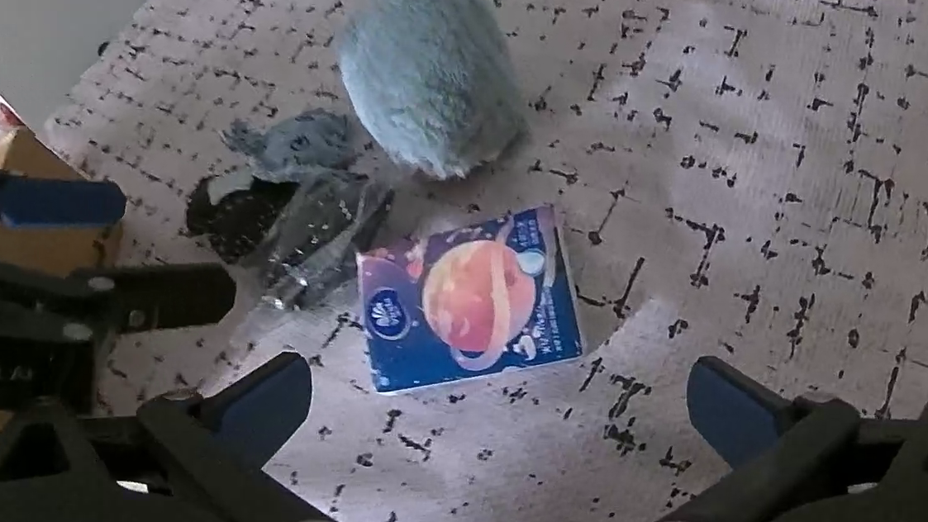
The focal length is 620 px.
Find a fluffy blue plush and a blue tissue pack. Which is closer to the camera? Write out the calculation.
Fluffy blue plush: pixel (422, 56), depth ≈ 22.7 cm
Blue tissue pack: pixel (482, 299), depth ≈ 19.8 cm
Compare the depths: 19.8 < 22.7
Closer to the camera: blue tissue pack
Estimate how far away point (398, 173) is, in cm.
28.1
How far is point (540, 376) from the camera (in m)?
0.204
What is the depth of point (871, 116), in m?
0.219
